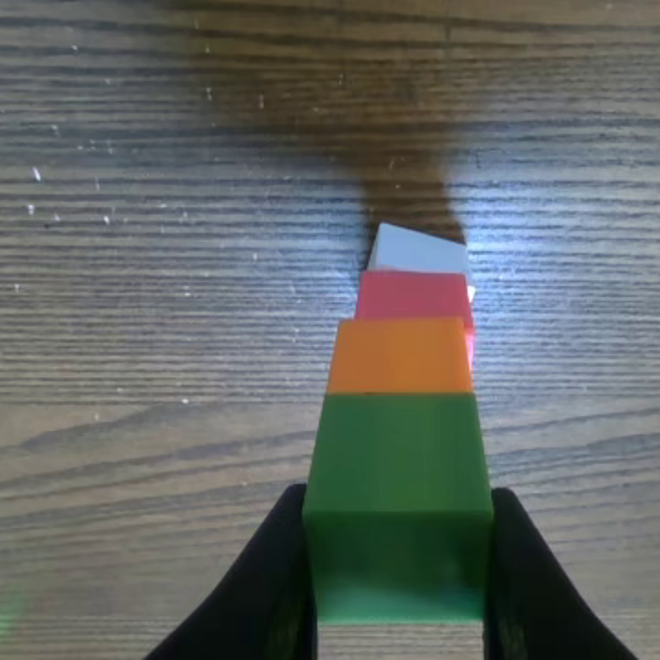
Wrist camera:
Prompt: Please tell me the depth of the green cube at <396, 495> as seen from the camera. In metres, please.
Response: Estimated at 0.081 m.

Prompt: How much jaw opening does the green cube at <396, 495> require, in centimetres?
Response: Around 2.4 cm across.

